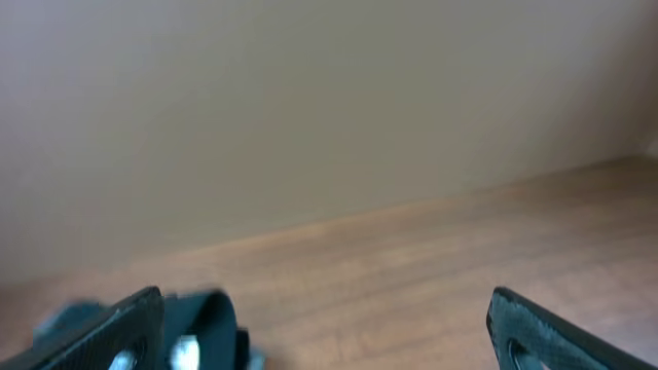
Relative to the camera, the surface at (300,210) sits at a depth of 70.6 cm.
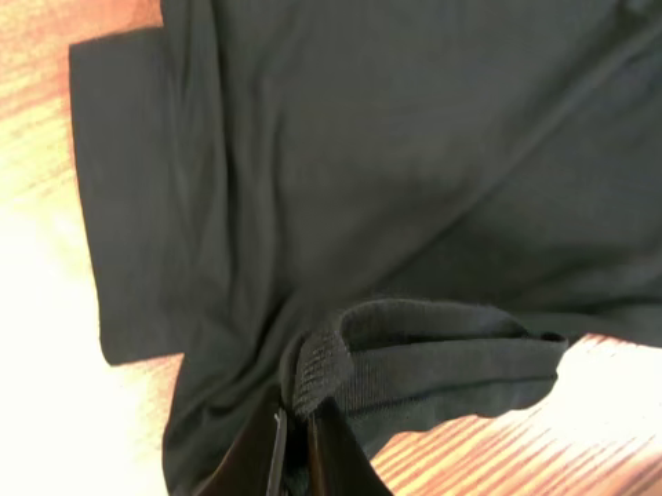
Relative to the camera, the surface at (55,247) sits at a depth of 23.9 cm.
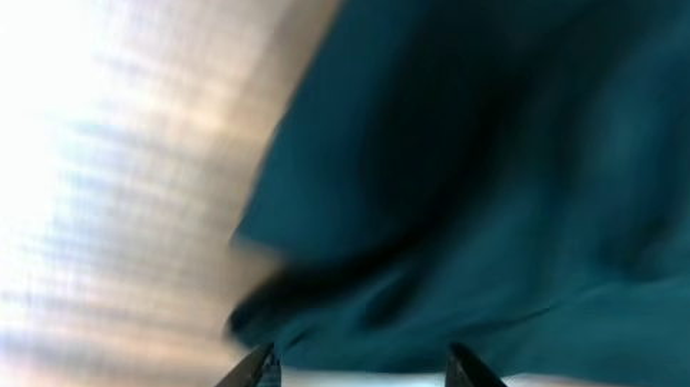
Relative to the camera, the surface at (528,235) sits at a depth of 19.9 cm.
